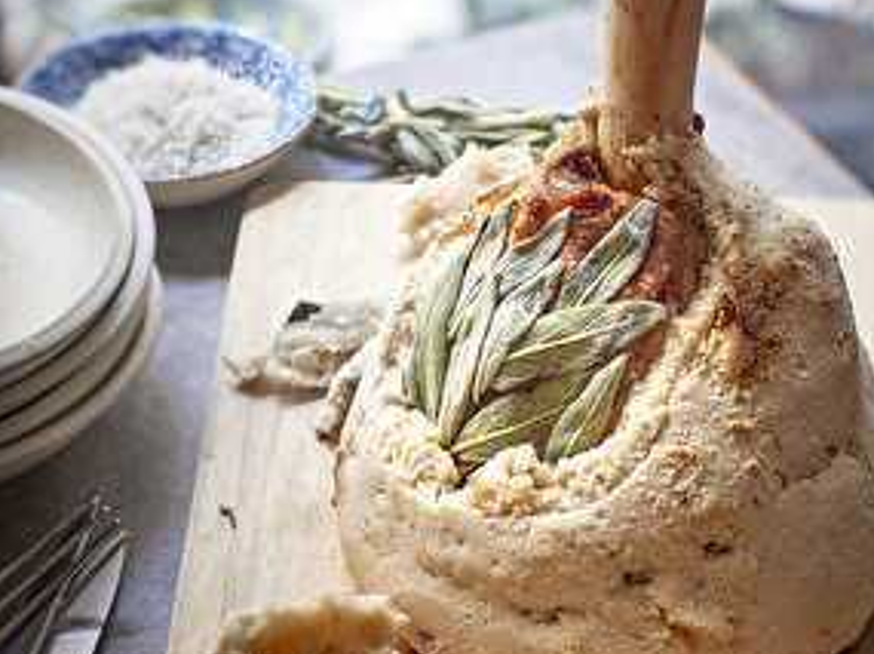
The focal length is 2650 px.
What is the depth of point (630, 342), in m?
0.884
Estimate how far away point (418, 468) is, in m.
0.886
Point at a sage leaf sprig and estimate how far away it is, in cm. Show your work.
Pixel: (529, 336)
Endpoints: (440, 440), (651, 201)
Size in pixels = sqrt((651 - 440)^2 + (440 - 201)^2) = 319 px
Physical size ≈ 10.8 cm
Distance from the camera = focal length * physical size / size in pixels = 2650 * 10.8 / 319 = 89.7 cm
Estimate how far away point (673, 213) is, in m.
0.901
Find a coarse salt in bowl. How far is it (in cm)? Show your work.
Pixel: (185, 102)
Endpoints: (26, 75), (308, 124)
Size in pixels = sqrt((308 - 26)^2 + (124 - 75)^2) = 286 px
Physical size ≈ 12.1 cm
Distance from the camera = focal length * physical size / size in pixels = 2650 * 12.1 / 286 = 112.1 cm
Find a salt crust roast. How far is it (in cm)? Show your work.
Pixel: (657, 502)
Endpoints: (412, 618), (872, 373)
Size in pixels = sqrt((872 - 412)^2 + (618 - 373)^2) = 521 px
Physical size ≈ 17.0 cm
Distance from the camera = focal length * physical size / size in pixels = 2650 * 17.0 / 521 = 86.5 cm
